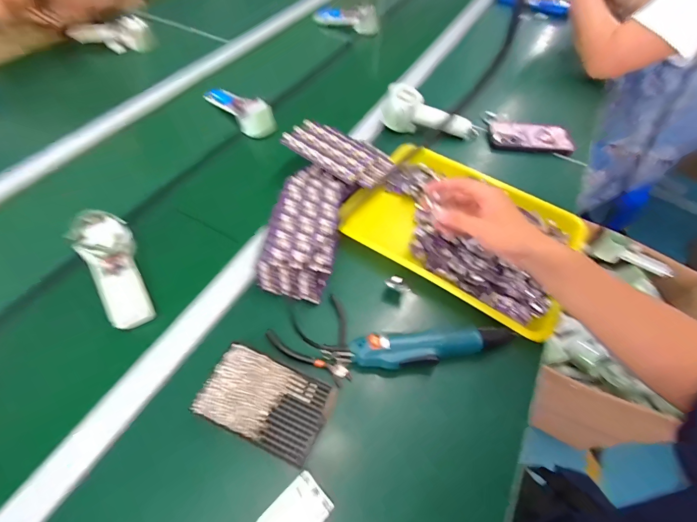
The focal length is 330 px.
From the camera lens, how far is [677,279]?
86.1cm

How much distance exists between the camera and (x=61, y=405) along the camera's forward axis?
660 mm

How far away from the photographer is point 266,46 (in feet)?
2.951

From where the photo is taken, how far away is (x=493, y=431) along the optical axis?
1.497ft

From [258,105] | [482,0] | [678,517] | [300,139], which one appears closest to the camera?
[678,517]

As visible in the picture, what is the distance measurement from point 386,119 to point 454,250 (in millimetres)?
321

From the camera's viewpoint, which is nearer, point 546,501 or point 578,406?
point 546,501

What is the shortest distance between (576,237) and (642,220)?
96.7 cm

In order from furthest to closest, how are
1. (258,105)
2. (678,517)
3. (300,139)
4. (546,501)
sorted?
(258,105)
(300,139)
(546,501)
(678,517)

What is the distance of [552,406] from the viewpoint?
0.819 meters

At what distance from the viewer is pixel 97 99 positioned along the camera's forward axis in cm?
89.4

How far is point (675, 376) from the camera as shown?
0.347 m

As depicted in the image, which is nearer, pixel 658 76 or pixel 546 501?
pixel 546 501

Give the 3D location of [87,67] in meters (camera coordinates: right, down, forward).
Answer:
(-0.685, -0.507, 0.854)

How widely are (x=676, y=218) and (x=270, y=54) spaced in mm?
1437

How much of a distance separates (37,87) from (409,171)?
942 mm

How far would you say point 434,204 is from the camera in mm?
431

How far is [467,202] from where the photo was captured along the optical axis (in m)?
0.443

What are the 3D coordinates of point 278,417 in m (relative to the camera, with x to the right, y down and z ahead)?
(-0.078, 0.173, 0.362)

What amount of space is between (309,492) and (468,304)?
287 millimetres

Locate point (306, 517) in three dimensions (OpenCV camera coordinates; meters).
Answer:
(-0.040, 0.246, 0.313)

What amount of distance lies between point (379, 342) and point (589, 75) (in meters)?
0.938

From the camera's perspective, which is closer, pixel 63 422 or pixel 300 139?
pixel 300 139
